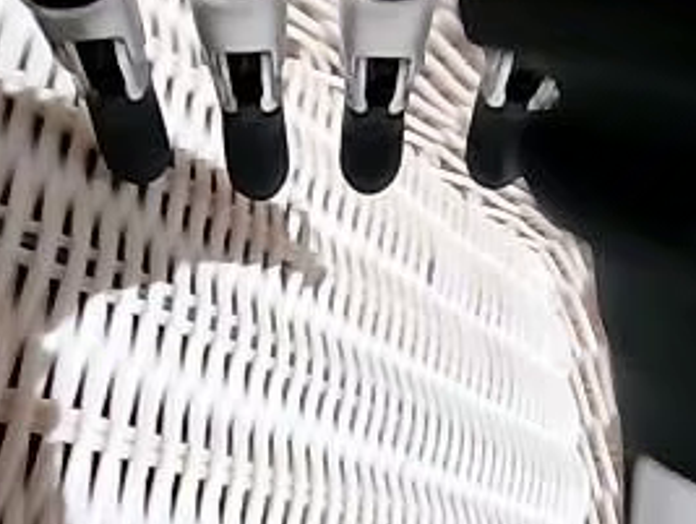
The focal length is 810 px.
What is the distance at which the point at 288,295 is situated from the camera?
160 millimetres

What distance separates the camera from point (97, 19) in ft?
0.362

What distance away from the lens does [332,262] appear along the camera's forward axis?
0.174 metres

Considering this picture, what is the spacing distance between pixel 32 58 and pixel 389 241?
3.58 inches

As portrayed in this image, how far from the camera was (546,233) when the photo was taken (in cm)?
26.0

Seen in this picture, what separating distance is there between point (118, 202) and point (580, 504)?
156 millimetres

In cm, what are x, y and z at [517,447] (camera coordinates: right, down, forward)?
(4.3, 4.8, 20.8)

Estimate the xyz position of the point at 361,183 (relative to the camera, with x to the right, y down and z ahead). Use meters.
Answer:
(0.002, -0.014, 0.156)

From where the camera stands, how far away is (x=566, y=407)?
0.771 ft

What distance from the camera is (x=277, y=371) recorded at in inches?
5.90

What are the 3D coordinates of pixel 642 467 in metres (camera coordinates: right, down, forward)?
(0.025, 0.018, 0.070)

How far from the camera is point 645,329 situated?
63mm

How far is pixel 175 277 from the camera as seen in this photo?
0.459 feet

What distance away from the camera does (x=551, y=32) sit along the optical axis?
59mm
